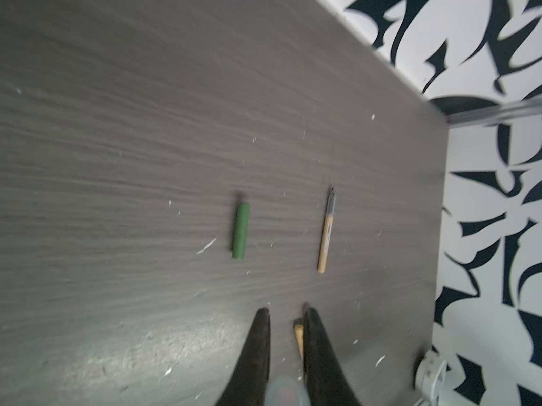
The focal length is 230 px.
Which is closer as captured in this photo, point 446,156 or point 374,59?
point 374,59

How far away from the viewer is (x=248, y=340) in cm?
7.6

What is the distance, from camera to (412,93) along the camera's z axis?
49.2cm

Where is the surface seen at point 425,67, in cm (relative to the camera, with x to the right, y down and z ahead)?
(34.4, -28.2, 47.3)

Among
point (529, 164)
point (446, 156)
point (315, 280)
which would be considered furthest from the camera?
point (446, 156)

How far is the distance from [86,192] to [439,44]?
0.59m

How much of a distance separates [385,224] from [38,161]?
496 mm

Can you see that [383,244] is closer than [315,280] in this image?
No

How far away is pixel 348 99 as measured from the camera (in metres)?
0.37

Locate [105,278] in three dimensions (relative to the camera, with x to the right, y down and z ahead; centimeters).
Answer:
(-13.8, 5.9, 20.2)

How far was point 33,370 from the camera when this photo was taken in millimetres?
184

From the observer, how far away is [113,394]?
0.21 metres

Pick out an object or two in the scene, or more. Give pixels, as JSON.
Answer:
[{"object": "translucent cap", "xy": [284, 390]}]

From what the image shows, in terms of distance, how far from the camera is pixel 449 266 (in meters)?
0.66

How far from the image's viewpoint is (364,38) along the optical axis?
0.41 m

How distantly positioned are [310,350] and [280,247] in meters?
0.23

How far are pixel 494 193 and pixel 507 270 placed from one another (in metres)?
0.19

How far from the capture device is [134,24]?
0.20m
